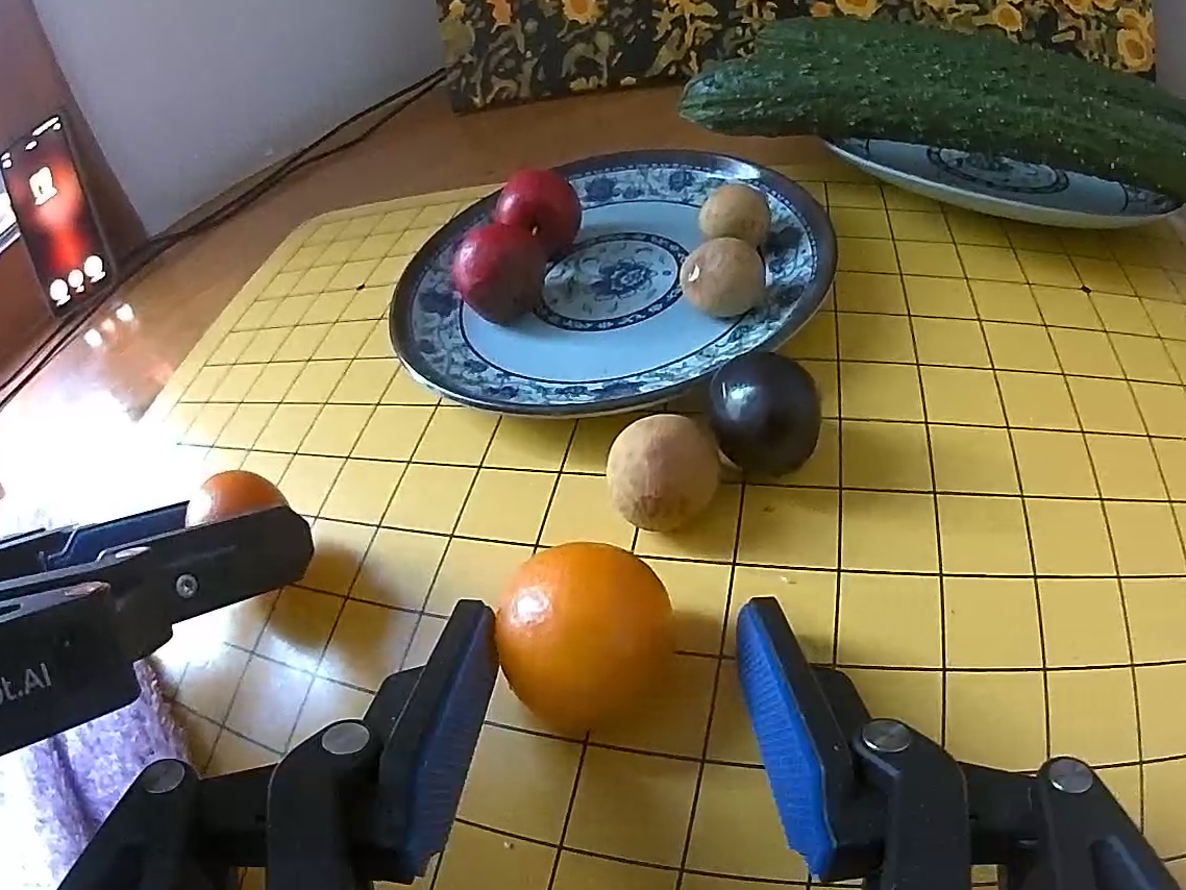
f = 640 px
> Is the brown fruit at <664, 470> less than 1 cm in width? Reply YES or NO.
NO
> What should the robot do to move the blue-patterned plate at <505, 366> to where the brown fruit at <664, 470> is? Give the distances along the camera's left/right, up/down and forward/back.
right 4.4 cm, down 2.9 cm, back 5.6 cm
